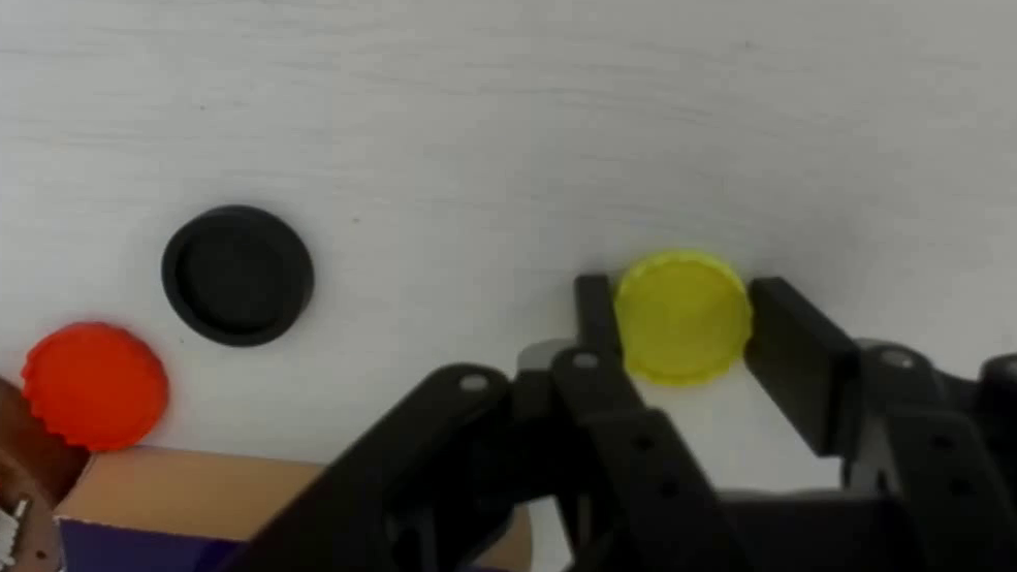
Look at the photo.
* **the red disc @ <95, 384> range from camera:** 180 mm
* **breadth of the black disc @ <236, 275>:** 32 mm
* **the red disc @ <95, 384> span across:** 32 mm
